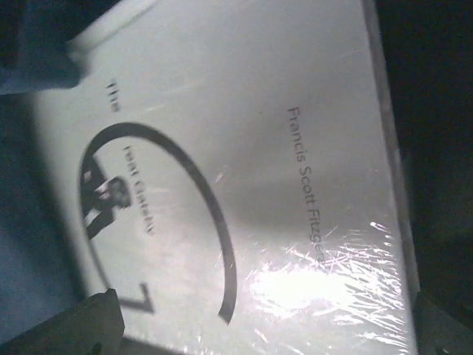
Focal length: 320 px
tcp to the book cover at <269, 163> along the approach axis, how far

2.7 centimetres.

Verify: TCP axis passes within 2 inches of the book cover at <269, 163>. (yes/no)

Yes.

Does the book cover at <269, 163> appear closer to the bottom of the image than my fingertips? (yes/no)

No.

